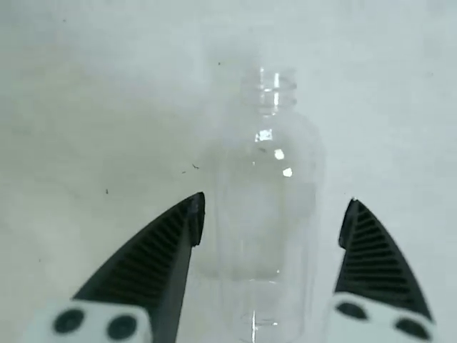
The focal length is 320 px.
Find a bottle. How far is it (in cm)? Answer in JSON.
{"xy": [267, 174], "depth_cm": 15.4}
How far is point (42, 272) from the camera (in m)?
0.167
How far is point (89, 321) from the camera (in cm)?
7.1
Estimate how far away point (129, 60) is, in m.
0.137
